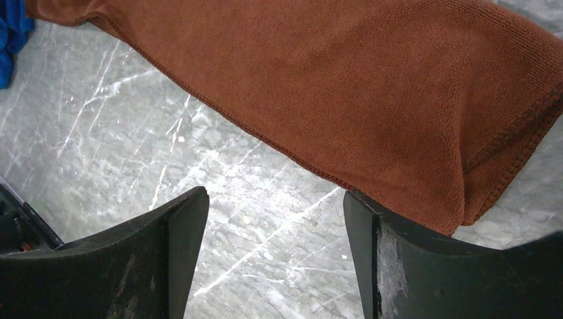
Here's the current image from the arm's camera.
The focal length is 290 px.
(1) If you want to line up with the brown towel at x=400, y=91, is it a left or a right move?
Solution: right
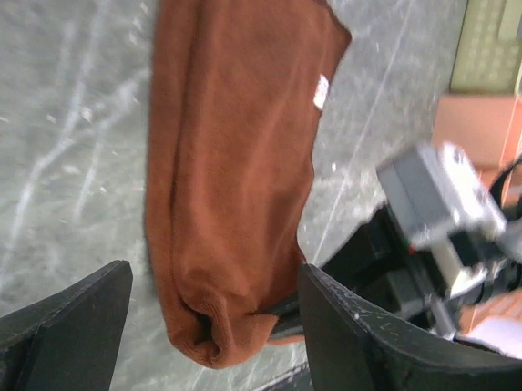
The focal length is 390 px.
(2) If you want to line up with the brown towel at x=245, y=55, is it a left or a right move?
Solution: right
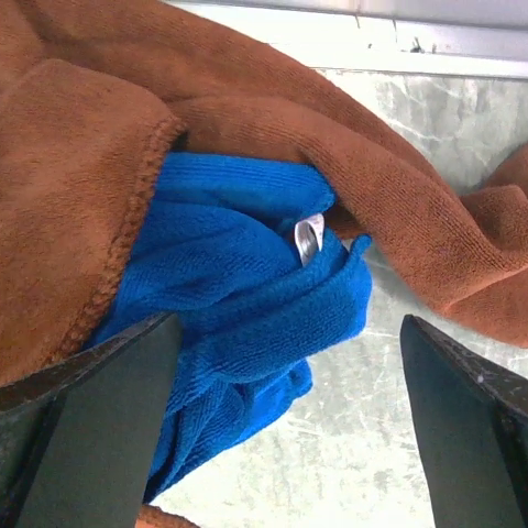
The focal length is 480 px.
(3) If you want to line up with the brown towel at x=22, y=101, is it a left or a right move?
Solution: left
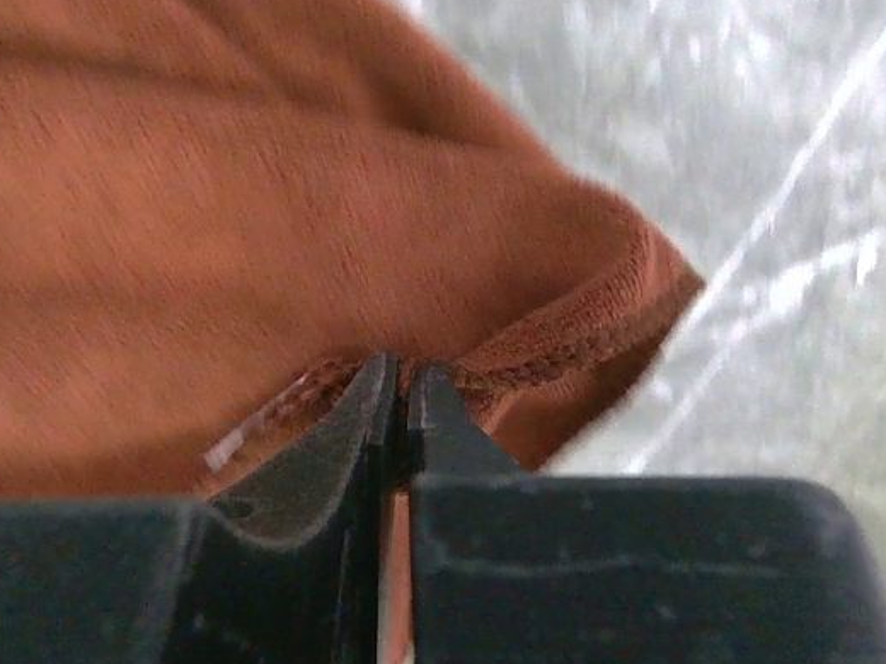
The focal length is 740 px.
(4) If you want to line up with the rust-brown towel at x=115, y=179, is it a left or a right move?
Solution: left
